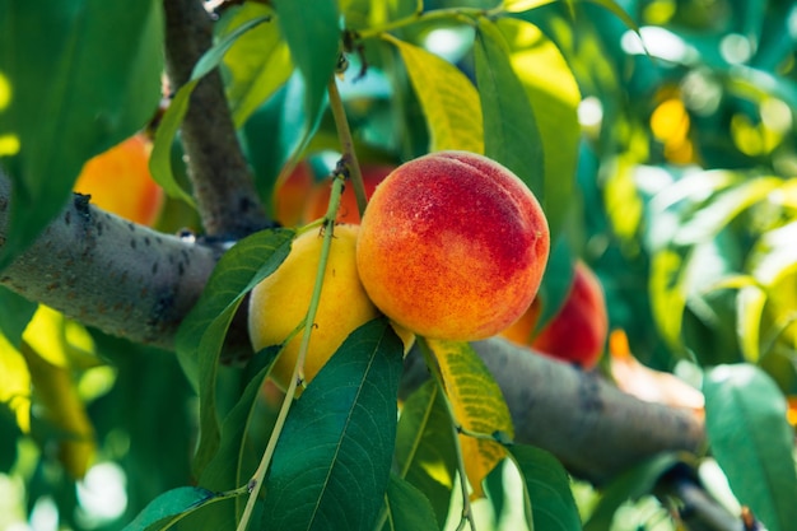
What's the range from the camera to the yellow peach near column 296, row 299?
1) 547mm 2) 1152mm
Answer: 1
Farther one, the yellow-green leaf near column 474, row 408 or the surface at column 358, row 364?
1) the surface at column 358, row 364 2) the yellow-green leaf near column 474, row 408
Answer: 2
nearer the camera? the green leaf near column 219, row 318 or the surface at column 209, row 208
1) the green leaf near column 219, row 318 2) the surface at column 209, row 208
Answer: 1
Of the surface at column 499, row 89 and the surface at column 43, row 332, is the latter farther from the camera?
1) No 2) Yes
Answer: 2
